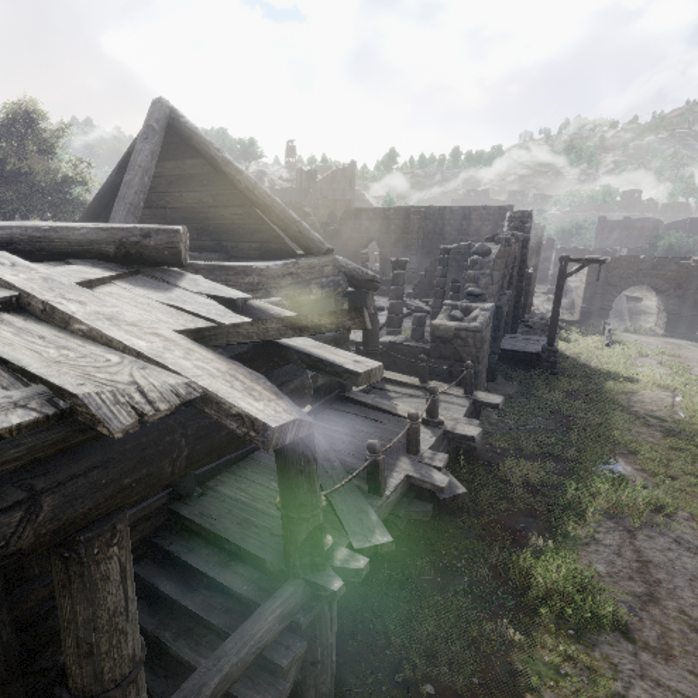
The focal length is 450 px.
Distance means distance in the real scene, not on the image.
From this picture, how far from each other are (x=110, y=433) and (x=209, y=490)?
15.1 ft

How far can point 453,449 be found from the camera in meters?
12.0

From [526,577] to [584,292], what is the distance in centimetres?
3364

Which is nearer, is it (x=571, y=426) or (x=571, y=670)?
(x=571, y=670)

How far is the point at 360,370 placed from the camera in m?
3.04

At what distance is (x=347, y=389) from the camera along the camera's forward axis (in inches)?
393

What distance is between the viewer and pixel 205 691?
3.38 metres

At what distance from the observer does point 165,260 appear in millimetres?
4617

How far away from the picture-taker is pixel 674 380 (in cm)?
1824

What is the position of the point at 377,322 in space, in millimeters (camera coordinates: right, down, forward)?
(663, -663, 11341)

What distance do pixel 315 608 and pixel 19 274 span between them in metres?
4.07

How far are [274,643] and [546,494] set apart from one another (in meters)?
7.84

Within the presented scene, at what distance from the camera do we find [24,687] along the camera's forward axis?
417 cm

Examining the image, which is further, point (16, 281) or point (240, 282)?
point (240, 282)

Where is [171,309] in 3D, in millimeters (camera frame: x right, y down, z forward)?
(-1444, -320, 3547)

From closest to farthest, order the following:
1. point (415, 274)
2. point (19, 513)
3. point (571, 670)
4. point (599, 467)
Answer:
point (19, 513) → point (571, 670) → point (599, 467) → point (415, 274)

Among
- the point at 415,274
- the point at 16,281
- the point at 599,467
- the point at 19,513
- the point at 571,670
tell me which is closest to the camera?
the point at 19,513

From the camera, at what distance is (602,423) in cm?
1392

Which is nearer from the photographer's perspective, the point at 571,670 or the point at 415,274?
the point at 571,670

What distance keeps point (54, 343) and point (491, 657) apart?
6.83 m

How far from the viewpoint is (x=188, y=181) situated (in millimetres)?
10114

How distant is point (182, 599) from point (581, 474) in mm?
9664

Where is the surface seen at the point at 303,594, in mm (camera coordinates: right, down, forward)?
(-471, 2502, 4528)
